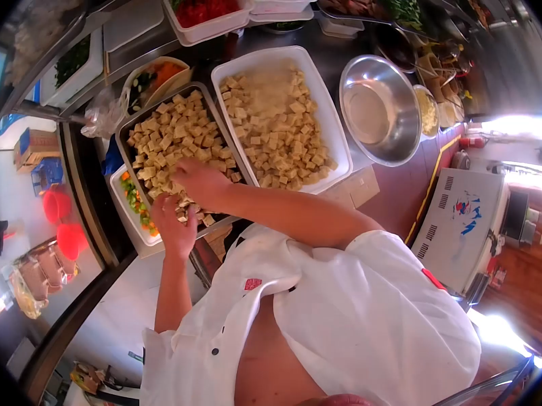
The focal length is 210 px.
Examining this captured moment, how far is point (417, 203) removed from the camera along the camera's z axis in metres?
1.979

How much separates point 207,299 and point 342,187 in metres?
1.518

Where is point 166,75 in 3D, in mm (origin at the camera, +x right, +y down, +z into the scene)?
(-325, -389, 491)

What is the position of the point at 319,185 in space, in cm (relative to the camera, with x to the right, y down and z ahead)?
(12.8, -4.5, 53.8)

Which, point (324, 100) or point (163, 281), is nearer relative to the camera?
point (163, 281)

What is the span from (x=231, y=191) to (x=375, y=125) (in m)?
0.693

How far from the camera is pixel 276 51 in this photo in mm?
427

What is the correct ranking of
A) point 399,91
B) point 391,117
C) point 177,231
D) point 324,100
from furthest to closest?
point 391,117, point 399,91, point 324,100, point 177,231

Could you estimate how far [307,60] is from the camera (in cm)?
44.3

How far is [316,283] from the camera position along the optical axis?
244 millimetres

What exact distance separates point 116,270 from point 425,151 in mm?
2812

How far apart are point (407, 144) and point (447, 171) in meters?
1.982

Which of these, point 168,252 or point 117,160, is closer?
point 168,252

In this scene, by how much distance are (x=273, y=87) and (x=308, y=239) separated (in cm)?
37.4

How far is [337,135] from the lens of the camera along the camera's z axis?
0.516 meters

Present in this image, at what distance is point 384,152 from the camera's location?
0.619m

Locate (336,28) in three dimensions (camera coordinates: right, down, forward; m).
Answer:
(0.247, -0.649, 0.539)

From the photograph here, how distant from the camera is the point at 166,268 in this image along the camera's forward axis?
0.421 meters

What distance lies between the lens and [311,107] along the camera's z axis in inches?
20.43

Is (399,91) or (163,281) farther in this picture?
(399,91)

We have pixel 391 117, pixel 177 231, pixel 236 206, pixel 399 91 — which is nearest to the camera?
pixel 236 206

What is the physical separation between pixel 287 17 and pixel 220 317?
2.064ft

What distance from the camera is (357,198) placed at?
5.468 feet
